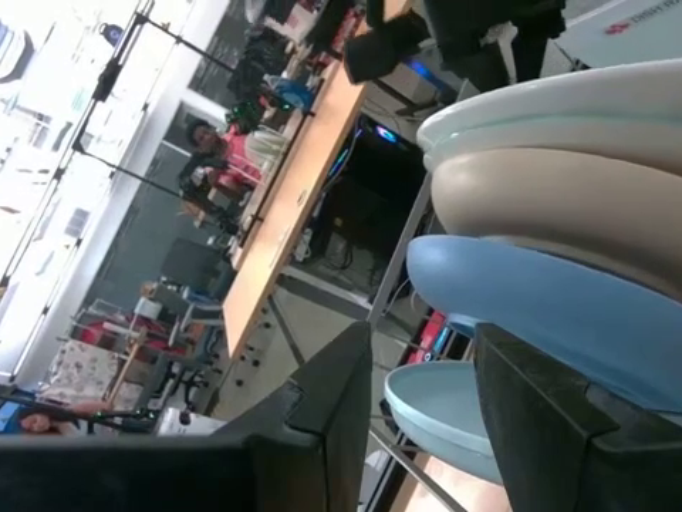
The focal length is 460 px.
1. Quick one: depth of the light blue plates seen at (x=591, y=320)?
17.8 cm from the camera.
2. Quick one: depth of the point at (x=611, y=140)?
18.4 cm from the camera.
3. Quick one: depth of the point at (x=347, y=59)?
28.7 cm from the camera.
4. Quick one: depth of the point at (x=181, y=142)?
390.2 cm from the camera.
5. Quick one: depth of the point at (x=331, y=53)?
273.7 cm from the camera.
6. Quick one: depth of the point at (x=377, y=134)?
251.3 cm from the camera.
